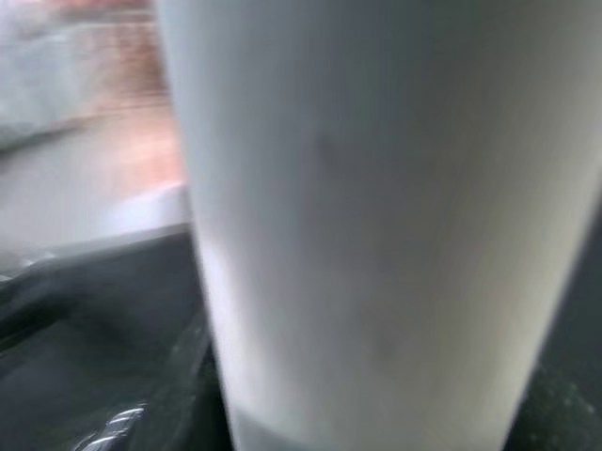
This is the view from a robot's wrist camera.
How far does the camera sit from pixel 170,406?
about 6.0 centimetres
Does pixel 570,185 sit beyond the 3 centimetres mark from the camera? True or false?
true
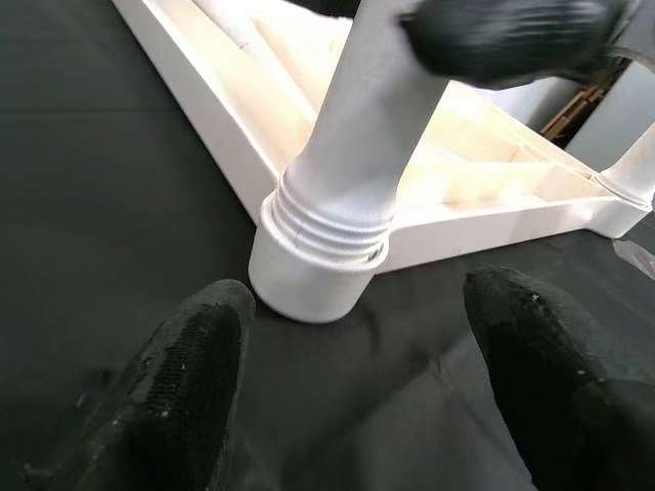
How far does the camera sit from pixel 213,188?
about 23.5 centimetres
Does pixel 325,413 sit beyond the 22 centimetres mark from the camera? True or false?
false
